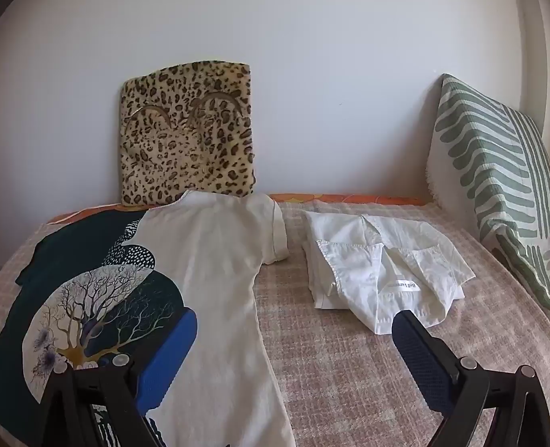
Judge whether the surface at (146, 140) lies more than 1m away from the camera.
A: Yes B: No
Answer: B
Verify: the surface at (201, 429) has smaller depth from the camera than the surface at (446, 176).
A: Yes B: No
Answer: A
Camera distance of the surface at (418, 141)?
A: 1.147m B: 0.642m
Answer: B
